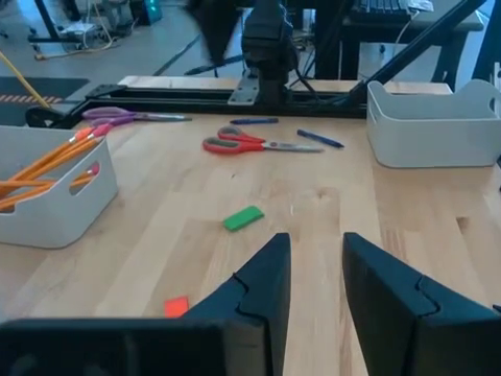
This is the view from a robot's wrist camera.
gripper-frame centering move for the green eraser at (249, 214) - left 0.056 m; down 0.116 m
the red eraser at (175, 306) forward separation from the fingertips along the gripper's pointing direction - 0.170 m
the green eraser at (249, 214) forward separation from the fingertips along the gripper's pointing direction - 0.288 m
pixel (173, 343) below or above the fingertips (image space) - below
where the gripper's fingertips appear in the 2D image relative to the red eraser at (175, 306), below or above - above
